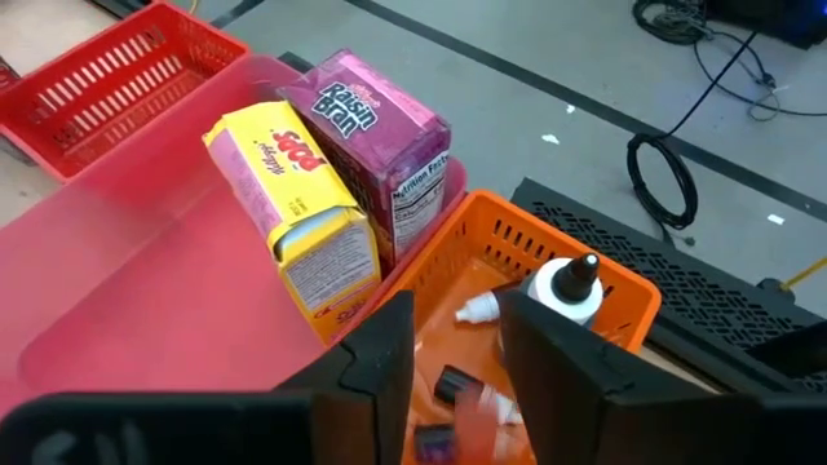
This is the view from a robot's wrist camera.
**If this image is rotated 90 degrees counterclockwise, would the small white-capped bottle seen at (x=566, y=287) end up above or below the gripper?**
above

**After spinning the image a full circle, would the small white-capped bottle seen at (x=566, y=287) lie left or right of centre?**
right

